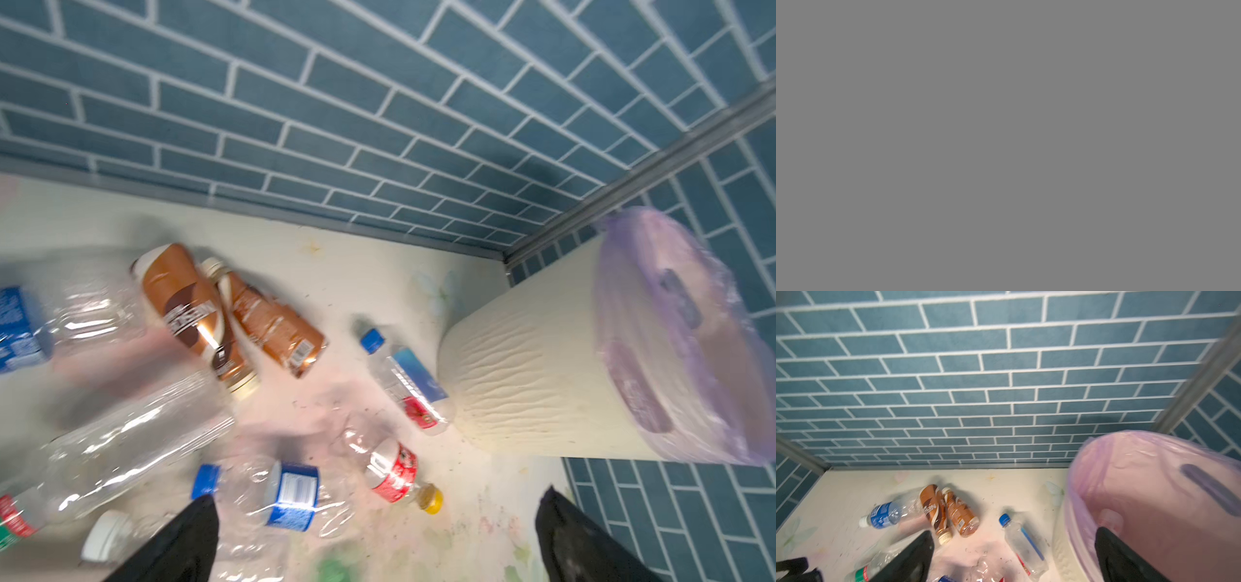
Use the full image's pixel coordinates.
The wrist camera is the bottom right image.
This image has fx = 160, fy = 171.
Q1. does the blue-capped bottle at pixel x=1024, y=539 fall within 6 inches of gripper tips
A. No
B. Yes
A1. A

